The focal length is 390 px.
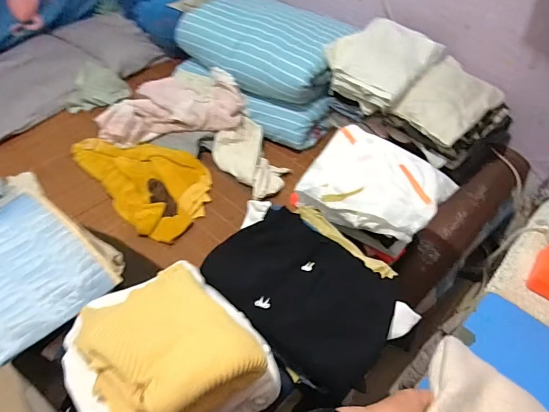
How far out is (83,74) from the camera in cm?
159.7

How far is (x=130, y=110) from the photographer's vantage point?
138.7 centimetres

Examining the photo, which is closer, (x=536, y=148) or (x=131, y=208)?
(x=131, y=208)

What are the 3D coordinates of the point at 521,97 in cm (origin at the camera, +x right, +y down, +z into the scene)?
(83.6, -36.3, 133.1)

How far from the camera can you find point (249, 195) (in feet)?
4.133

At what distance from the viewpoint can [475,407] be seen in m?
0.441

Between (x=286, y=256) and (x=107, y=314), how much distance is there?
295 mm

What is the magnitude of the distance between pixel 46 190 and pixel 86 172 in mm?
134

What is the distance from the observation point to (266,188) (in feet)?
4.179

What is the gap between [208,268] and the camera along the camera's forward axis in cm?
69.1

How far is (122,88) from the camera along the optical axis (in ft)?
5.228

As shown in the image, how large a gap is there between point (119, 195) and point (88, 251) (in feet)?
1.801

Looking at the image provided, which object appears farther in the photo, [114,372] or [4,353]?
[4,353]

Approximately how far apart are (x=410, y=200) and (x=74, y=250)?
665 mm

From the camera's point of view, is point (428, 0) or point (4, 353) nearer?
point (4, 353)

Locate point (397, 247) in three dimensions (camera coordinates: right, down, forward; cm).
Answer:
(27.5, 9.4, 85.6)

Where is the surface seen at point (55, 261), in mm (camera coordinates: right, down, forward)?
(-403, 104, 711)

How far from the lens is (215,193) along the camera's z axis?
1278mm

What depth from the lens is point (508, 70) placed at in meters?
1.317

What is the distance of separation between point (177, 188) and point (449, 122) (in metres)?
0.861

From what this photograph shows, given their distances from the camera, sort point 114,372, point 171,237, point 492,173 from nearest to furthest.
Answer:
1. point 114,372
2. point 171,237
3. point 492,173

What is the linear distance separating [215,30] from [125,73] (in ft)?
1.576

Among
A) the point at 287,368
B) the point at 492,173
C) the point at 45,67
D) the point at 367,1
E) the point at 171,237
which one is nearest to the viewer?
the point at 287,368
